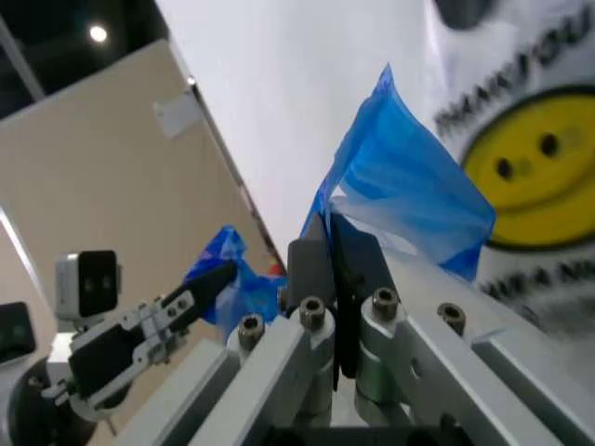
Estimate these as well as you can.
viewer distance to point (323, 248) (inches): 4.4
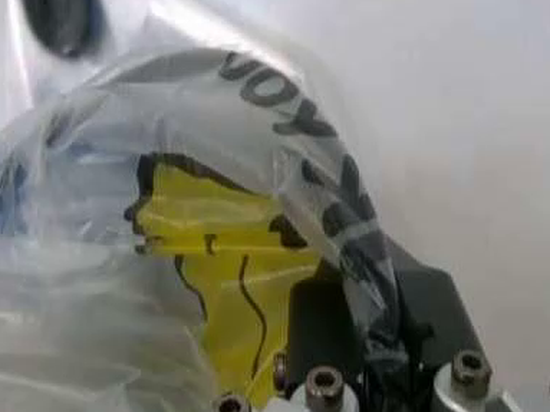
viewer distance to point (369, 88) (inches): 14.0
